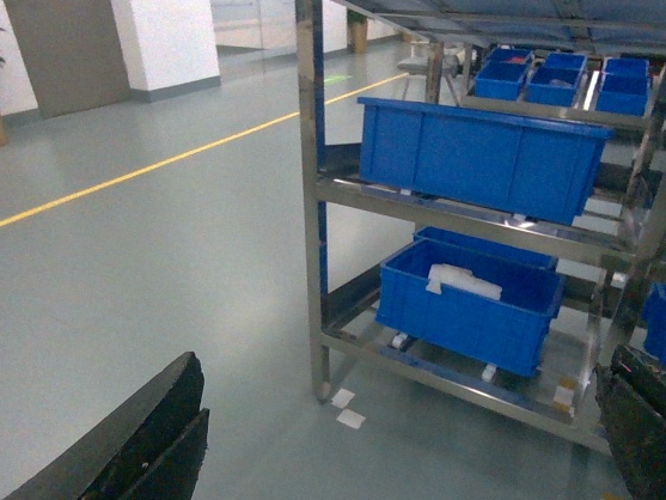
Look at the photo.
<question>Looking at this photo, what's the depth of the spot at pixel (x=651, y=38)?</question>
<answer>38.9 inches</answer>
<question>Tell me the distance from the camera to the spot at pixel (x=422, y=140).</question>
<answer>37.7 inches</answer>
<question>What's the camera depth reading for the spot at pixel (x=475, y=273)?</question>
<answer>56.4 inches</answer>
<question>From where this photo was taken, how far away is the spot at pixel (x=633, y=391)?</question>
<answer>3.5 inches</answer>
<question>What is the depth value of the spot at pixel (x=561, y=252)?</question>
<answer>32.5 inches</answer>
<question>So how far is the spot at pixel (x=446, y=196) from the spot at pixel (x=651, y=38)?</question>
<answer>22.2 inches</answer>
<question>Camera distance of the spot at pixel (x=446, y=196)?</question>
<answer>37.9 inches</answer>
